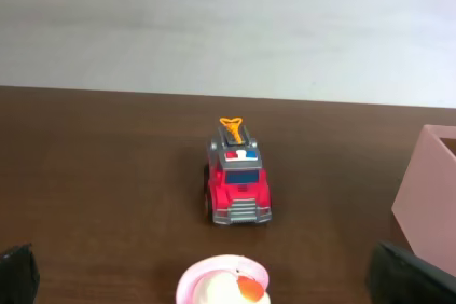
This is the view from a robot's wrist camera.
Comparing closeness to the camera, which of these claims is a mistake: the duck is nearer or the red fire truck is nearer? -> the red fire truck is nearer
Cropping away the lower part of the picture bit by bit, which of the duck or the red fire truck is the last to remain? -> the red fire truck
